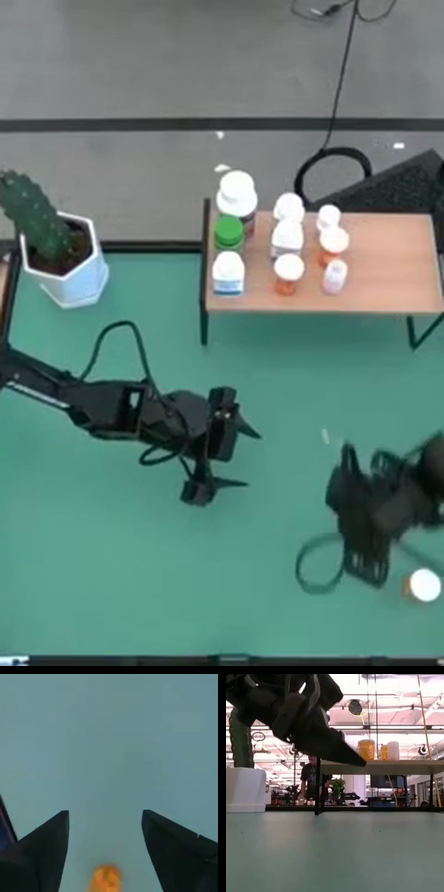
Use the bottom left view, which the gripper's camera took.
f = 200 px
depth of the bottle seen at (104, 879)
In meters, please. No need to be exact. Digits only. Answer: 0.25
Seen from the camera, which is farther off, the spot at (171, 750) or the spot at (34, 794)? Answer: spot at (34, 794)
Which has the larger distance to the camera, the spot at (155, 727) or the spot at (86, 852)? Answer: spot at (86, 852)
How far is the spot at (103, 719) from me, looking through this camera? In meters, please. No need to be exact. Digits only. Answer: 0.22
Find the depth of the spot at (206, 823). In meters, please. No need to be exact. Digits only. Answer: 0.22
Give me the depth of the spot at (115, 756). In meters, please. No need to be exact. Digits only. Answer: 0.22
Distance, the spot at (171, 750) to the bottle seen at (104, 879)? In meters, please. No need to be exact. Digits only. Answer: 0.17
